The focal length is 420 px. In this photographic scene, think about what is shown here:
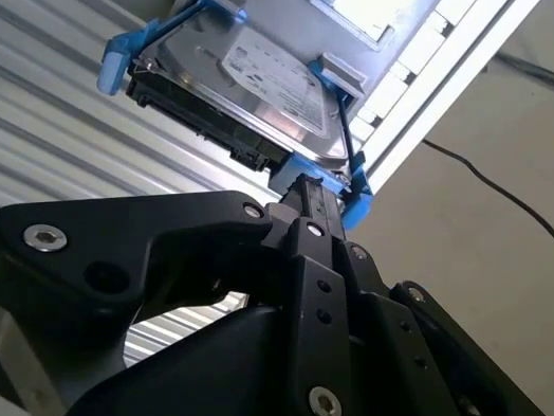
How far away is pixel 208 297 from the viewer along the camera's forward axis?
0.355ft

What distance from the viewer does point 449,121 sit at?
113.9 centimetres

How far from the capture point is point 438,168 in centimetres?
122.7

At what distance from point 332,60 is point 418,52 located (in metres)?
0.07

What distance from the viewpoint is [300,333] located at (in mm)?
76

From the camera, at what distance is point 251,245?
0.356ft

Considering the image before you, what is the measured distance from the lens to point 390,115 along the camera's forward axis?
32.7 cm

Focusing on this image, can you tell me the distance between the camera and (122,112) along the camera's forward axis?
0.33 m

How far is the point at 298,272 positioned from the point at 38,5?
0.994 feet

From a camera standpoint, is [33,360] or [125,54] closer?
[33,360]

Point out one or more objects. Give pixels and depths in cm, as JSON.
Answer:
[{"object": "disk", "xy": [240, 82], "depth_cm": 19.0}]

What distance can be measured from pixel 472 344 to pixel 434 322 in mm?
10

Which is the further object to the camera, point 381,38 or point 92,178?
point 92,178

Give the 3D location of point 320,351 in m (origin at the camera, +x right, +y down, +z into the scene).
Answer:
(0.008, 0.026, 0.074)

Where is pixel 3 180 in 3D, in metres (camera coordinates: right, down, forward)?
(-0.234, -0.023, 0.368)

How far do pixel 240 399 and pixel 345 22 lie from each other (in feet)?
0.89

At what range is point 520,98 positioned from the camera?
43.60 inches

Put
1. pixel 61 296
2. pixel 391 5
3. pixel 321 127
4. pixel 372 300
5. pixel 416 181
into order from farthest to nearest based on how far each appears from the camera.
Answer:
pixel 416 181
pixel 391 5
pixel 321 127
pixel 372 300
pixel 61 296
